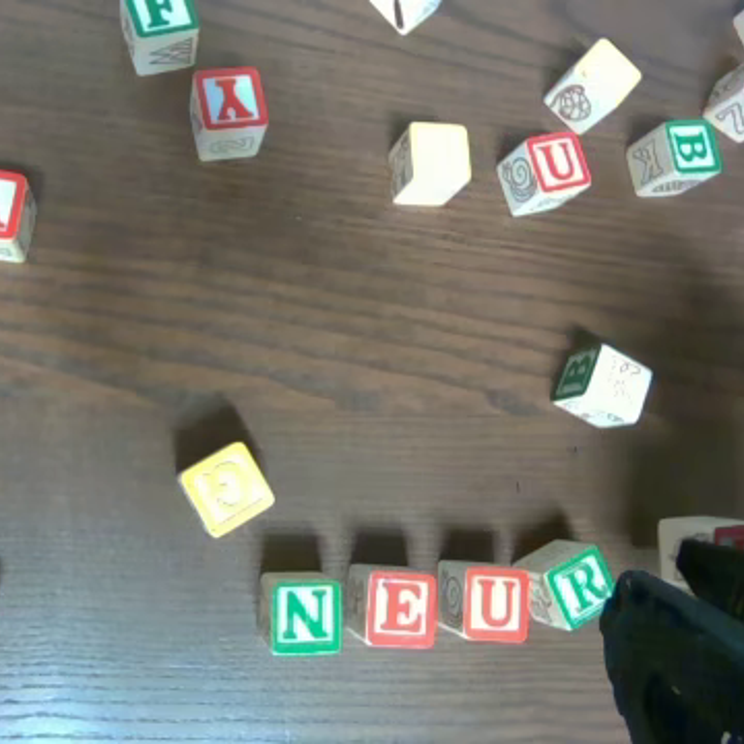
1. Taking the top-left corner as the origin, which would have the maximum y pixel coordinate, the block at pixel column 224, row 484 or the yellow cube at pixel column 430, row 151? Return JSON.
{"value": "the block"}
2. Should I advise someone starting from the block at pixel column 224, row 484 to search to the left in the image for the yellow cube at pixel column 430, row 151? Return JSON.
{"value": "no"}
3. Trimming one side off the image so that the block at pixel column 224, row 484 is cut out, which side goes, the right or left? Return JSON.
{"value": "left"}
